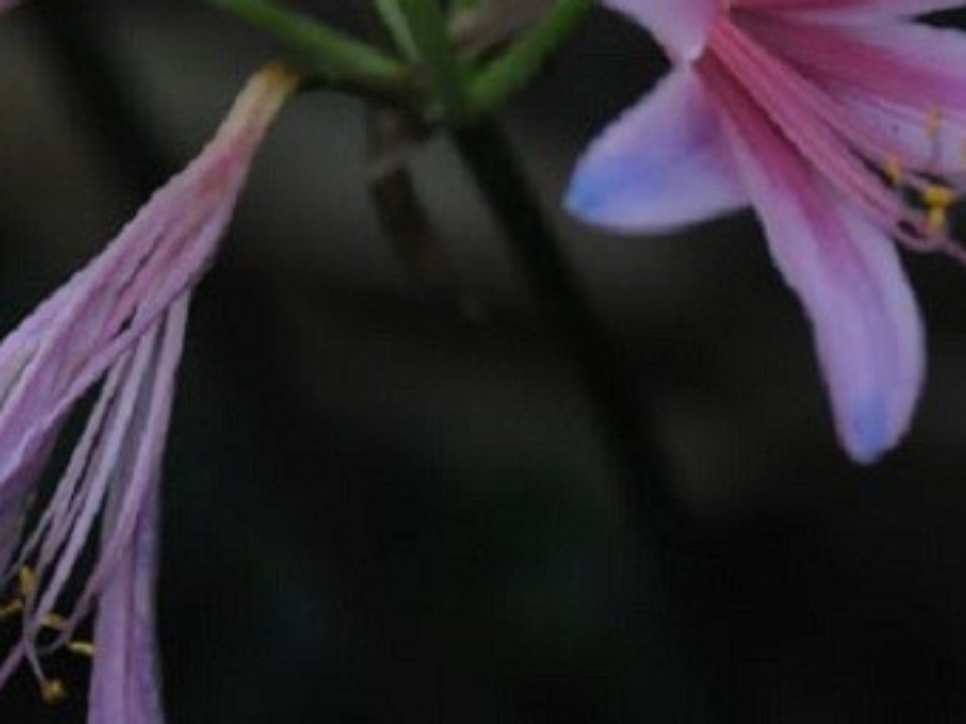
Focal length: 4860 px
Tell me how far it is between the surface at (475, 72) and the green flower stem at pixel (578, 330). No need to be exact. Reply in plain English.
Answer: Close to 4 centimetres.
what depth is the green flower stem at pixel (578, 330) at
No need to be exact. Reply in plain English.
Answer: Close to 56 centimetres.
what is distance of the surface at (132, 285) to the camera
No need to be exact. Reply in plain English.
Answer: 52 centimetres or so.
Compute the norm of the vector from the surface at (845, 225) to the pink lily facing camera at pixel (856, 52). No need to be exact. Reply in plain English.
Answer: Looks like 2 centimetres.
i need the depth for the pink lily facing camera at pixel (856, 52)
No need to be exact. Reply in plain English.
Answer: I'd say 51 centimetres.
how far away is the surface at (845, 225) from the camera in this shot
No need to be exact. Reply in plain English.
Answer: Around 50 centimetres.
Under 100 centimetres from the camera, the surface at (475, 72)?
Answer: Yes
